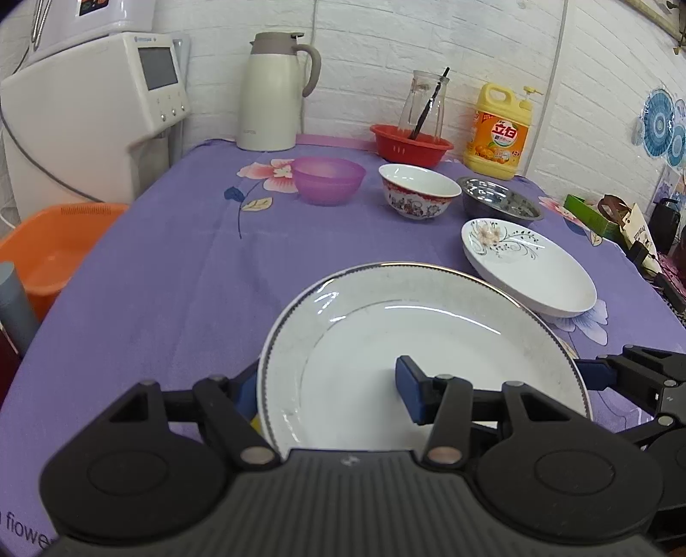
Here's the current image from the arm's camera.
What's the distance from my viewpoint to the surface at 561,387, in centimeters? I'd say 14.4cm.
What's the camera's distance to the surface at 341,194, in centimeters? I'd say 38.6cm.
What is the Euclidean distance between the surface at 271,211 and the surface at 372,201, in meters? Just about 0.145m.
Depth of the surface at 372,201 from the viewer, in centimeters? Maybe 43.4cm.
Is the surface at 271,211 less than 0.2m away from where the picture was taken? no
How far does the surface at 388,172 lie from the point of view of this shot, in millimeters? That's 415mm.
